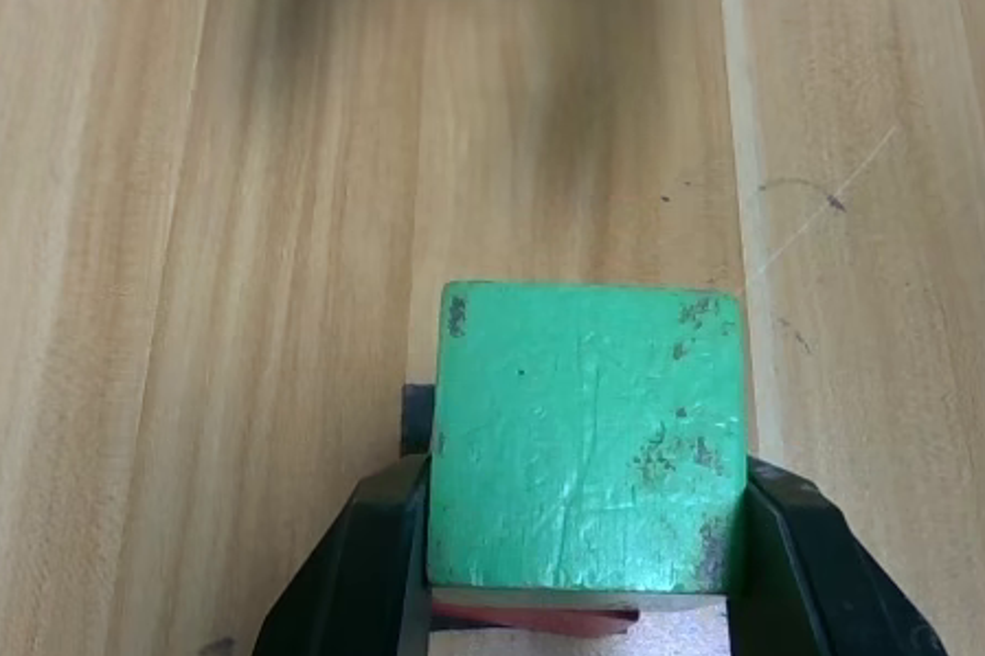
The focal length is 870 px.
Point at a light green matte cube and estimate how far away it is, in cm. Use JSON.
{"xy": [591, 402], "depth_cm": 11.2}
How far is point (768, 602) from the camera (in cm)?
10.0
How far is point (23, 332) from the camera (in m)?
0.197
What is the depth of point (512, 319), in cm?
11.5
